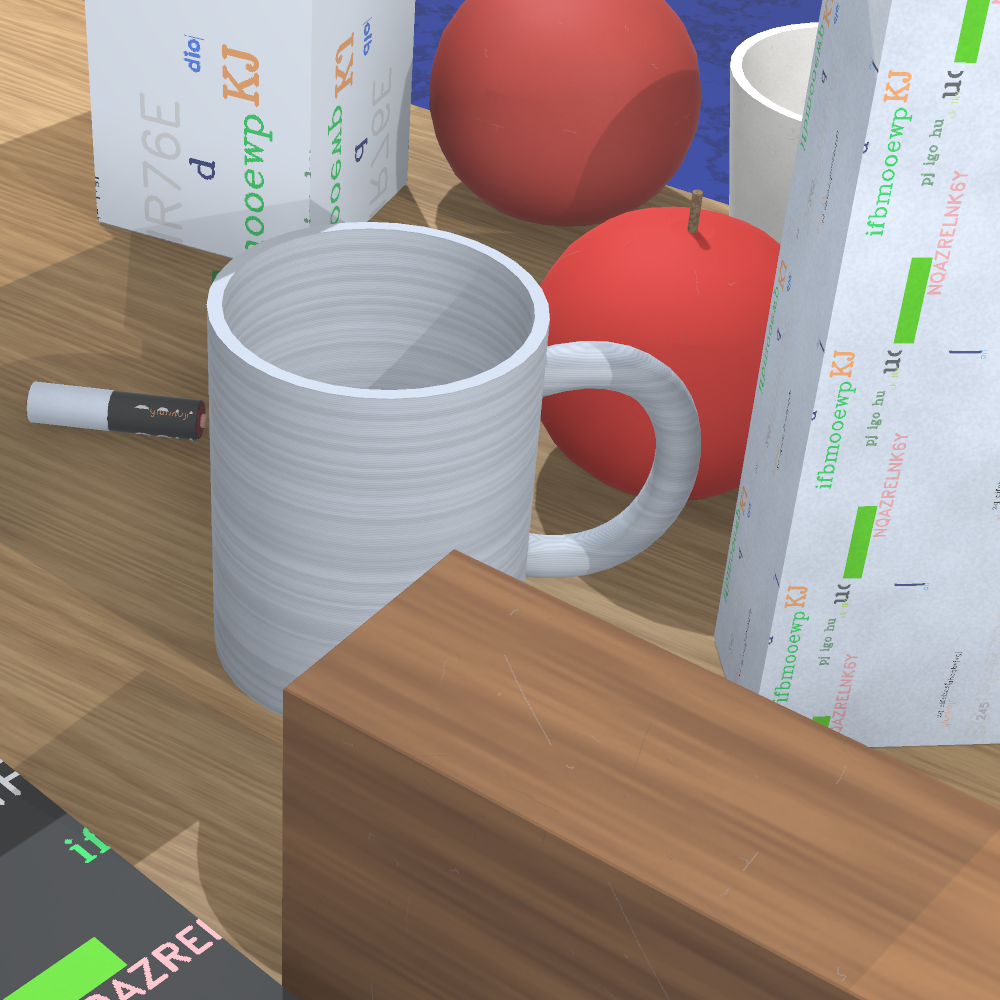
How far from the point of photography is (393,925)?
337mm

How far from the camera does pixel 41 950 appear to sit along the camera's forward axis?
0.355 metres

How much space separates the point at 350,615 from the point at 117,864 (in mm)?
70

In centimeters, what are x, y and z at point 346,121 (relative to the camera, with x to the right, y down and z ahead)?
(-4.4, -10.9, 57.3)

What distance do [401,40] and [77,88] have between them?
137mm

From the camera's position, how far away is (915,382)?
0.377 meters

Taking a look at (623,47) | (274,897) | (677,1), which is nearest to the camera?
(274,897)

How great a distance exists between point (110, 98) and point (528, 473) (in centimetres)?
22.5

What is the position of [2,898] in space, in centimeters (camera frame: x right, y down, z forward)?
(-9.1, 7.3, 36.4)

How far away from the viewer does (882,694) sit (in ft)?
1.392

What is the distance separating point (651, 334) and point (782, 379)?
6.5 cm

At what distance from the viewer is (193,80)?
0.557 metres

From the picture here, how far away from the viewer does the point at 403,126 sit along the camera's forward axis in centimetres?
61.5

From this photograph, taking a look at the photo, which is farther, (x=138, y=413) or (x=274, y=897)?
(x=138, y=413)

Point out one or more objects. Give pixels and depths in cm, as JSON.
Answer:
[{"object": "mug", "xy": [395, 461], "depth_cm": 38.5}]

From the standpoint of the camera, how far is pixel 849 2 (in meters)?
0.353

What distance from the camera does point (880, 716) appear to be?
0.428m
